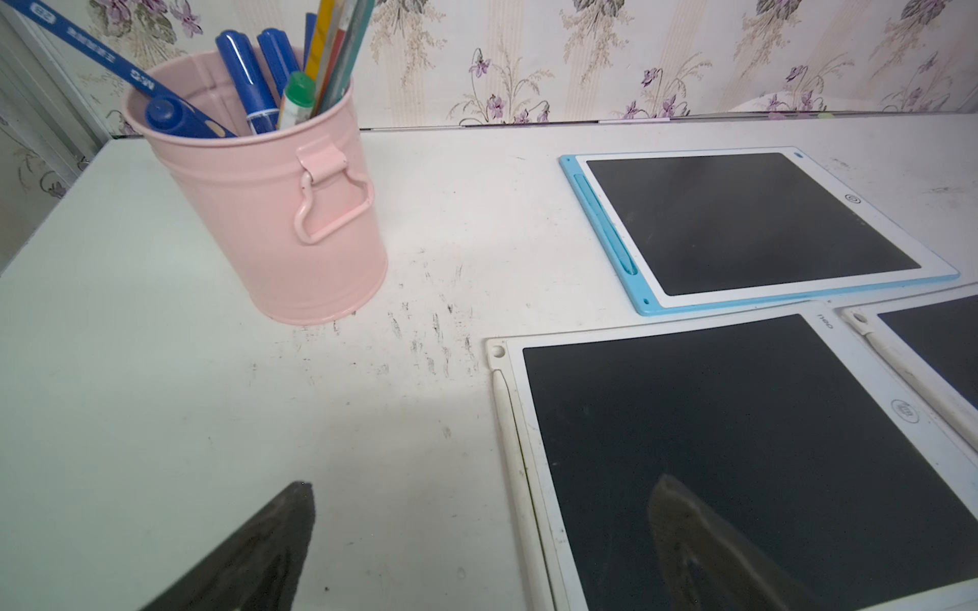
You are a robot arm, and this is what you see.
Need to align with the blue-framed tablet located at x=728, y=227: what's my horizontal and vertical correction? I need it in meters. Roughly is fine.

right 0.21, up 0.01

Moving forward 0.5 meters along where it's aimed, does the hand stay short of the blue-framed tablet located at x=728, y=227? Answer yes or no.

no

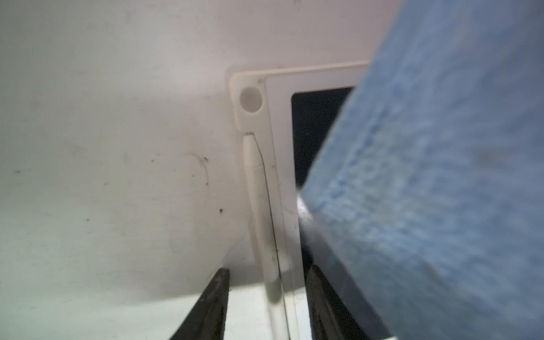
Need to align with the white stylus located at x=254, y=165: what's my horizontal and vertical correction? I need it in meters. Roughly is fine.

left 0.01, up 0.05

